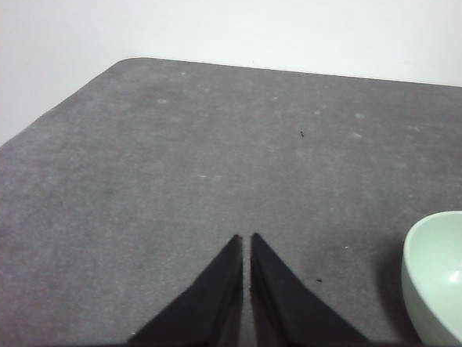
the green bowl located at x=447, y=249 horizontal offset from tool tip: Right: 150 millimeters.
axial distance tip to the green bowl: 123 millimeters.
